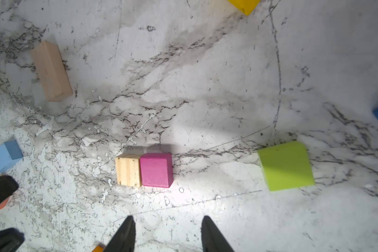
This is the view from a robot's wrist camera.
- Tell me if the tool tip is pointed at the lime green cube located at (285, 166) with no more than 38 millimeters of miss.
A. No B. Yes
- A
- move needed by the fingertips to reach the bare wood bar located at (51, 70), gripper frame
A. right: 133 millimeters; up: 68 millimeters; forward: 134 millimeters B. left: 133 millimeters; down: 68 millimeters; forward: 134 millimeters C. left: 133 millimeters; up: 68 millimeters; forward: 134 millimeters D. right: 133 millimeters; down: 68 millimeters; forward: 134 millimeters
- C
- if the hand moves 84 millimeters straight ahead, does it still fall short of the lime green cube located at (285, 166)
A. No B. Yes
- A
